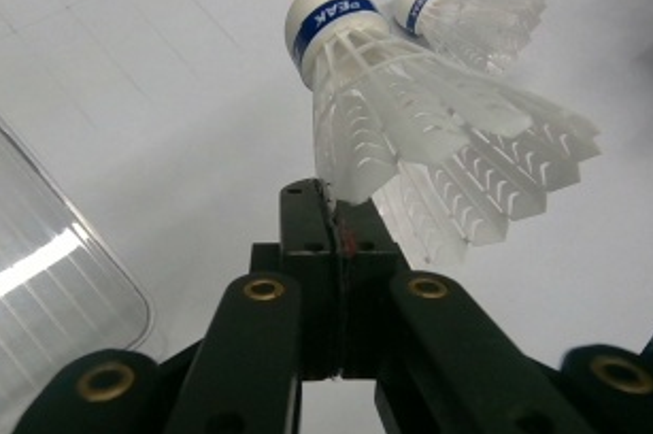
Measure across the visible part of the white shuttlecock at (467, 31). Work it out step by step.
True span ≈ 6.8 cm
Endpoints: (408, 29), (529, 35)
Span in pixels = √((529 - 408)² + (35 - 29)²) = 121 px
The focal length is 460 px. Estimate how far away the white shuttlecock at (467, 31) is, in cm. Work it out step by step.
Distance from the camera = focal length × true span / span in pixels = 460 × 6.8 / 121 = 25.9 cm
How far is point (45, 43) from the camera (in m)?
0.24
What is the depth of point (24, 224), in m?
0.21
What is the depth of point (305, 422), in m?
0.21
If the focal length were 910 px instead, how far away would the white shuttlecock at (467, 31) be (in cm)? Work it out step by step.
Distance from the camera = focal length × true span / span in pixels = 910 × 6.8 / 121 = 51.1 cm
